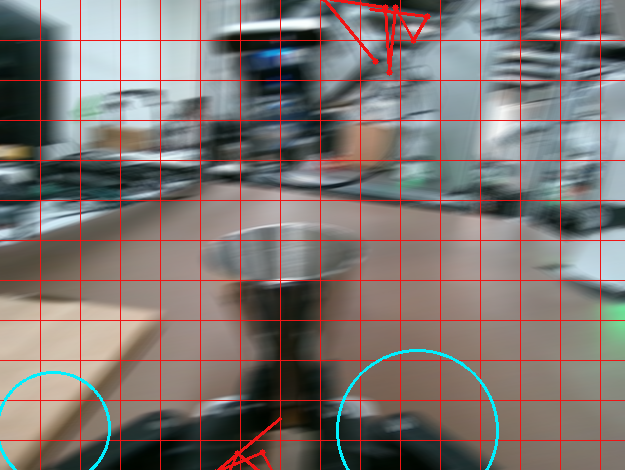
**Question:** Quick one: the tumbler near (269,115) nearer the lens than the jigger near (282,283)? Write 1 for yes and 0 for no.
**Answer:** 0

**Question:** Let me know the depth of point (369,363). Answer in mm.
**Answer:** 364 millimetres.

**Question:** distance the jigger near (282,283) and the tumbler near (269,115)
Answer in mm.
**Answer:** 289 millimetres.

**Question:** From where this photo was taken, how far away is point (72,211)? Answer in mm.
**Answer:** 790 millimetres.

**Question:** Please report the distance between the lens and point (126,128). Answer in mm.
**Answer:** 2342 millimetres.

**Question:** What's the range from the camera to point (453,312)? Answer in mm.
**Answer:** 501 millimetres.

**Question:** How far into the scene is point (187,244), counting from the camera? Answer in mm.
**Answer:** 656 millimetres.

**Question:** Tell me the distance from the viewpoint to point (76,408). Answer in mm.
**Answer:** 253 millimetres.

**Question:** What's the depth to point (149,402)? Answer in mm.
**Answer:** 279 millimetres.

